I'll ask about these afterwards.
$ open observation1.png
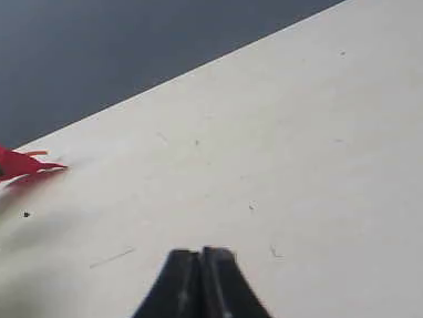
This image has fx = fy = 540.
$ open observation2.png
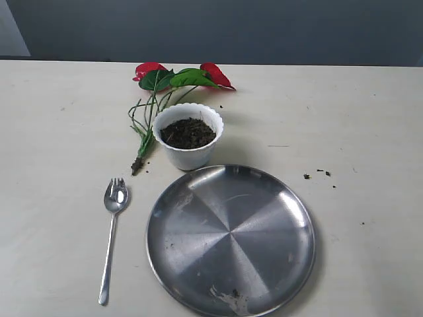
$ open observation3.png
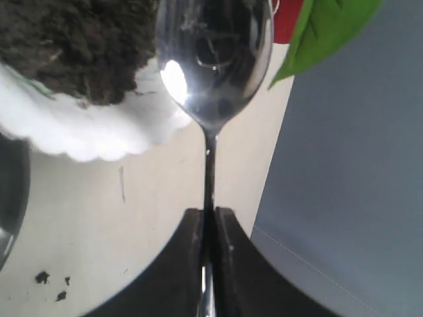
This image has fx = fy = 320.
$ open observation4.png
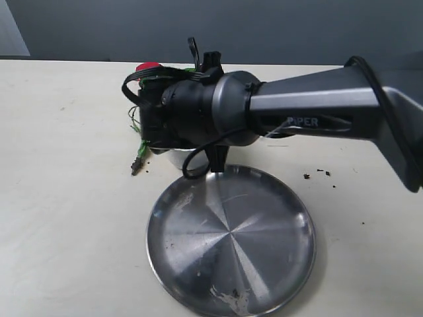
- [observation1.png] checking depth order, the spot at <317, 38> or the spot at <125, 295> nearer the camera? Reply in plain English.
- Looks like the spot at <125, 295>.
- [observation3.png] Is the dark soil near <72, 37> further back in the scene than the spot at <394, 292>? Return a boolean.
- False
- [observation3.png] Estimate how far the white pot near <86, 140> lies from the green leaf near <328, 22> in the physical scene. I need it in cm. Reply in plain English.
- Just about 14.0 cm.
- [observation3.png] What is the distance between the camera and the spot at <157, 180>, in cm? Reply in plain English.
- Estimated at 31.7 cm.
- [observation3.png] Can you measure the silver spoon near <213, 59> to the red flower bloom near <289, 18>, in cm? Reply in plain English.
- About 26.2 cm, straight-line.
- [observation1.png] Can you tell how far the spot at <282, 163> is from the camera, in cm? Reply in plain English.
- Maybe 45.4 cm.
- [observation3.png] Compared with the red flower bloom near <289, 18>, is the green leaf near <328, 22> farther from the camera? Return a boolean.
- False
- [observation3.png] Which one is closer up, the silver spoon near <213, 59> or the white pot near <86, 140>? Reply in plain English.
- The silver spoon is the nearer one.
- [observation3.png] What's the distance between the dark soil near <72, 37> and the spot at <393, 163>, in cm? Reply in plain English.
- ~72.6 cm
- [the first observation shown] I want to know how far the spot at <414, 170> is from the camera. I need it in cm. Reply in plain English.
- Roughly 38.4 cm.
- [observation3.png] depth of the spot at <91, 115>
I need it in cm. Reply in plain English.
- Estimated at 13.4 cm.
